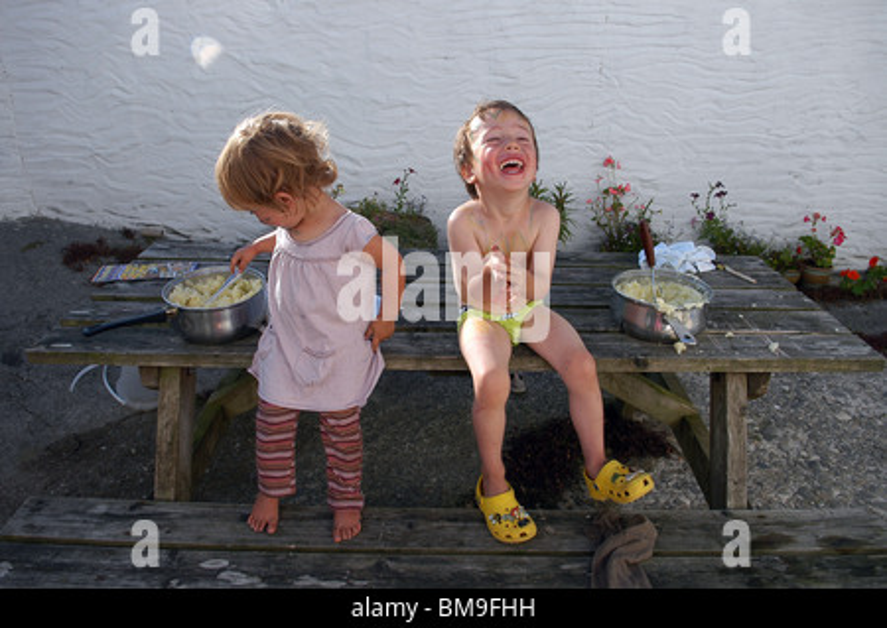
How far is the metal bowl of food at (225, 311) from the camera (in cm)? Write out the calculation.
Edge pixels: (162, 298), (267, 299)
Physical size ≈ 39.3 cm
Size in the image = √((267 − 162)² + (299 − 298)²) = 105 px
Focal length ≈ 660 px
Distance from the camera = focal length × physical size ÷ size in the image = 660 × 39.3 ÷ 105 = 247.0 cm
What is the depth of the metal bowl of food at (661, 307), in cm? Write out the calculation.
Edge pixels: (610, 301), (710, 301)
Physical size ≈ 38.5 cm
Size in the image = 710 − 610 = 100 px
Distance from the camera = focal length × physical size ÷ size in the image = 660 × 38.5 ÷ 100 = 254.1 cm
